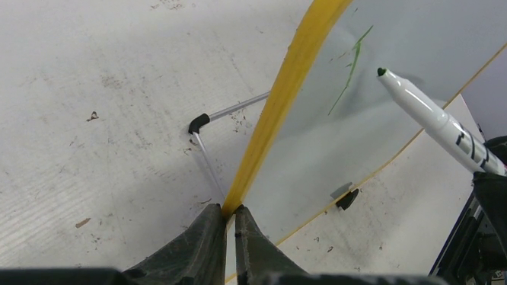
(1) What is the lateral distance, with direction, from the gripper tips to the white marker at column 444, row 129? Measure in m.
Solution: 0.079 metres to the right
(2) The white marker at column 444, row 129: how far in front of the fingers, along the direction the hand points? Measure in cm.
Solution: ~0.6 centimetres
